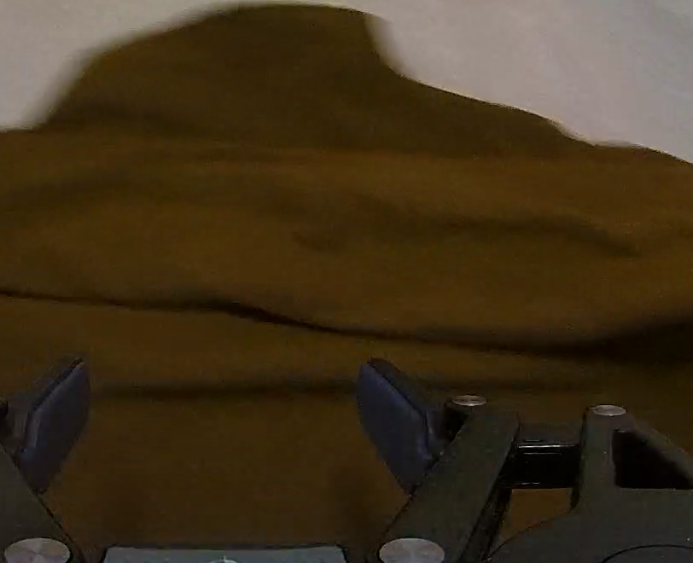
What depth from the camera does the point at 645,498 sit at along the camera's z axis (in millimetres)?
71

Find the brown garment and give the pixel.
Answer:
(294, 225)

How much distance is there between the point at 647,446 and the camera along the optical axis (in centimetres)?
8.7

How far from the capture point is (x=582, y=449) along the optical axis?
0.087 metres

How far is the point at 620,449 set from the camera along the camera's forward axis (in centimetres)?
9.0

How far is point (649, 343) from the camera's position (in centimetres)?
23.3

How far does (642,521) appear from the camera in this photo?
0.218 feet

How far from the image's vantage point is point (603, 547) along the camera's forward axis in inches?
2.46

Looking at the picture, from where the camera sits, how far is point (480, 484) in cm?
7.7
